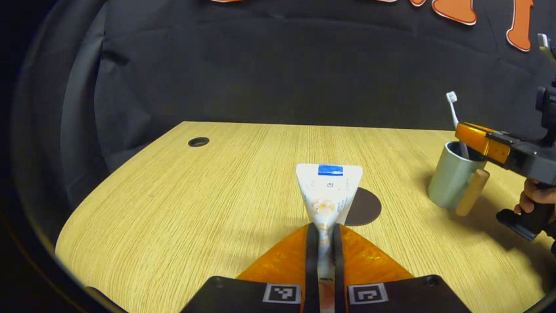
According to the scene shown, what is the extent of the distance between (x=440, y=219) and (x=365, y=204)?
0.137 meters

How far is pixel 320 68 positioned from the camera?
1.618ft

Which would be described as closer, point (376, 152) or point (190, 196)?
point (190, 196)

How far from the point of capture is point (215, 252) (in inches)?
10.04

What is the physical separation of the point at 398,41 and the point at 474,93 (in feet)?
1.167

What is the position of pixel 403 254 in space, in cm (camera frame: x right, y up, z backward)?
(15.6, -15.6, -21.7)

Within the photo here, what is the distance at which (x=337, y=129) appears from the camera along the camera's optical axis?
1.953 ft

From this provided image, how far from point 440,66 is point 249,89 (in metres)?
0.564

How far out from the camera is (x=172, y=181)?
0.405 meters

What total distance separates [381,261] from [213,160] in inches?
17.24

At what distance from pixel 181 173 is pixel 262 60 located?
0.372m

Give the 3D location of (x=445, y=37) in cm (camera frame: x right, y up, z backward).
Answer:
(43.8, 36.6, -34.4)

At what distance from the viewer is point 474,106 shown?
0.465 meters

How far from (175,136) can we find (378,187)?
58.1 centimetres

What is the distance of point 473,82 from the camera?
0.409 m

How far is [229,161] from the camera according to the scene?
1.533 feet

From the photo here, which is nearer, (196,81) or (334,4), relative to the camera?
(334,4)

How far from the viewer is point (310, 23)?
0.410m

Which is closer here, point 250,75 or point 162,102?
point 250,75

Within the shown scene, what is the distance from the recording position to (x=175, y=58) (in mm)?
517

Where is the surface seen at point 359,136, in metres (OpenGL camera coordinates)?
(0.226, 0.062, -0.554)
